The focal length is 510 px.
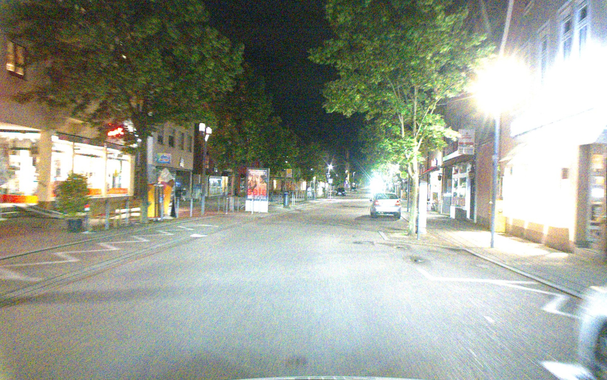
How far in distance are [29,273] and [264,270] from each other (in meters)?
4.00

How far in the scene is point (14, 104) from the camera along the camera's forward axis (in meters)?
18.4

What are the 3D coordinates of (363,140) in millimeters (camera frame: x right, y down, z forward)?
(4522, -3661, 41898)

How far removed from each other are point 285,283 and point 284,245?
548cm

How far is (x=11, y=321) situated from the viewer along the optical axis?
5.66 m

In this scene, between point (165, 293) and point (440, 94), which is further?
point (440, 94)

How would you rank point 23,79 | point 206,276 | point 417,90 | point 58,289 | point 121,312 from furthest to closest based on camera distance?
point 23,79 > point 417,90 > point 206,276 > point 58,289 > point 121,312

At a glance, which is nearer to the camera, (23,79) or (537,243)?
(537,243)

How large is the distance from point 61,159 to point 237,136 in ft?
34.2

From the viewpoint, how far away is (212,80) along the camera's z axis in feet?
54.3

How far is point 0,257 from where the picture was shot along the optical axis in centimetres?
979

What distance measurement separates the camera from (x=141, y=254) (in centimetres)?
1166

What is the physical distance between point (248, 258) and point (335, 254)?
7.53 ft

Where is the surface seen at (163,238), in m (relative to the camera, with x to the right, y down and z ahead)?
(-4.14, 1.41, 14.58)

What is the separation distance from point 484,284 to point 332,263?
3.16 metres

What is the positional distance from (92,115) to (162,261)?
14.6m

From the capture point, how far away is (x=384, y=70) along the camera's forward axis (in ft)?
53.2

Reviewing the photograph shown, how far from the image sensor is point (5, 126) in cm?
1893

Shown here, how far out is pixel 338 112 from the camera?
16848mm

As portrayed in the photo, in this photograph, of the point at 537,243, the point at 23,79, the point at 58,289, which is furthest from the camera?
the point at 23,79

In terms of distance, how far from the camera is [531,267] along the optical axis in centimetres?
1085

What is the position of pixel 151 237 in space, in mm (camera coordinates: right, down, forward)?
(-4545, 1395, 14821)

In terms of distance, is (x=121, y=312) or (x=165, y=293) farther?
(x=165, y=293)
